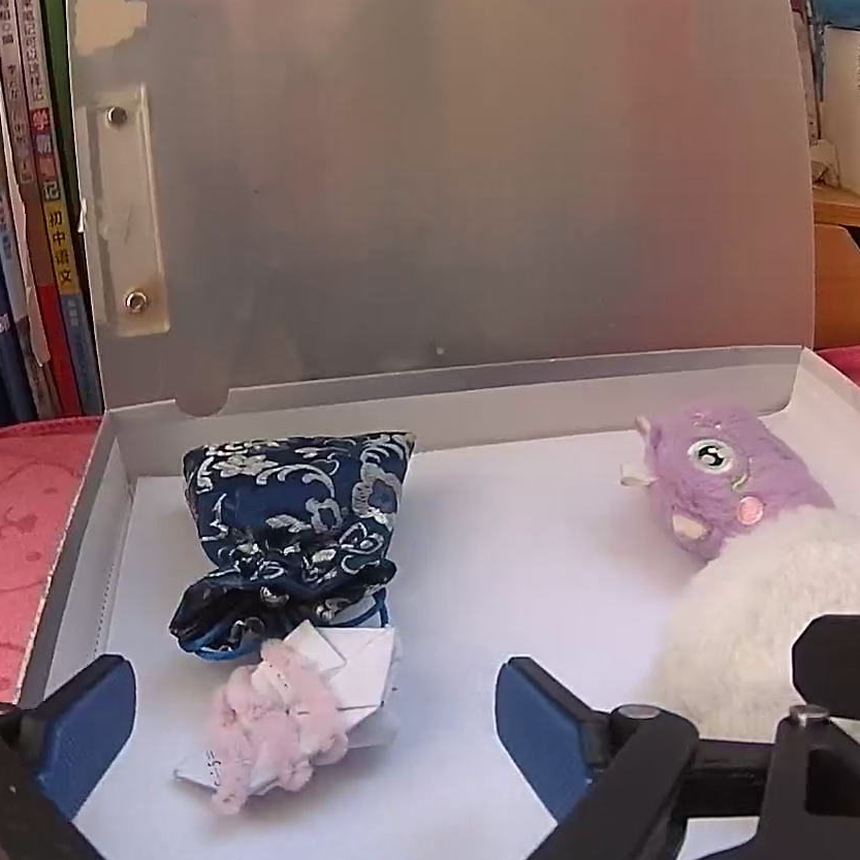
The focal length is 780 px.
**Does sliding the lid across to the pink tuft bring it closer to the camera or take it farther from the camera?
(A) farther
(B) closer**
(B)

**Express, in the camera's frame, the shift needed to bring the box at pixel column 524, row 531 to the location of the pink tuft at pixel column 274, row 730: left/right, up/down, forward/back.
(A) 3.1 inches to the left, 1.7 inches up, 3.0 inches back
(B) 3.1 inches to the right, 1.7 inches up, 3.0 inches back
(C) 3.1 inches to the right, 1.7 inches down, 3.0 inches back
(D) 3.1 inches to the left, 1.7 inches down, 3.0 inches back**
(D)

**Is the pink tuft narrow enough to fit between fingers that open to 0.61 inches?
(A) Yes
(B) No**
(B)

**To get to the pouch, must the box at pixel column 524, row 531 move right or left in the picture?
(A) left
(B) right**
(A)

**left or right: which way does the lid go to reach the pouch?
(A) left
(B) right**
(A)

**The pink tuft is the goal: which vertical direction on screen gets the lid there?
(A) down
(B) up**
(A)

